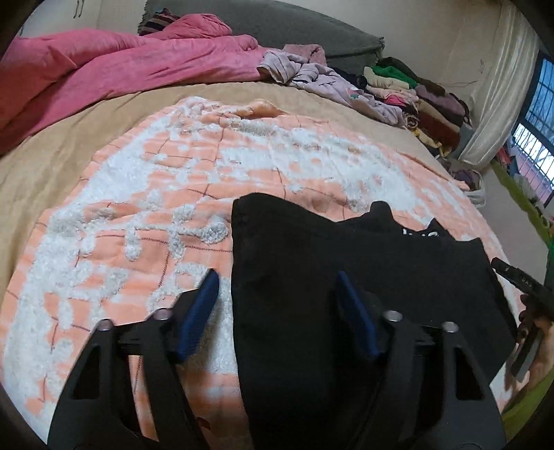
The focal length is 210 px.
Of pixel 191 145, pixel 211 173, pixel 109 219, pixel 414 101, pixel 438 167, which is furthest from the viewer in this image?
pixel 414 101

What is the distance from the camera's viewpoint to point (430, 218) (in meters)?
0.299

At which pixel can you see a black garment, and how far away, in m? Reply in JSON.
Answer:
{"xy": [364, 276], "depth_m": 0.154}

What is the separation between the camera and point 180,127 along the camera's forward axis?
27.2 centimetres

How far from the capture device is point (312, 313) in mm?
122

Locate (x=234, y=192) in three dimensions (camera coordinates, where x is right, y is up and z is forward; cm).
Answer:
(-3.9, 2.6, 19.5)

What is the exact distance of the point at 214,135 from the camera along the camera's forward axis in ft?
0.890

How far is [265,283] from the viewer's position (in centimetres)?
12.4

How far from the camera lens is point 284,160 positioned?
27.7cm

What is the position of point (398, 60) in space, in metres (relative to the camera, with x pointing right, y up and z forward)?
(0.960, 1.266, 1.118)

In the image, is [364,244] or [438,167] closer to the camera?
[364,244]

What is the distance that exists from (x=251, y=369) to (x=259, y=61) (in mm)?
893

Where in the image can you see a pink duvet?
(104, 76)

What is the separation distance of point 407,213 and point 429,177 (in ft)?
1.022

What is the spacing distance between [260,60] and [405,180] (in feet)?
2.285

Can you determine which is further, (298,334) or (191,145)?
(191,145)

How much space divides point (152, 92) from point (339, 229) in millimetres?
558

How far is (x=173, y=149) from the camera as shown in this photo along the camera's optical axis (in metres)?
0.238

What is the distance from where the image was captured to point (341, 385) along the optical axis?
93 millimetres
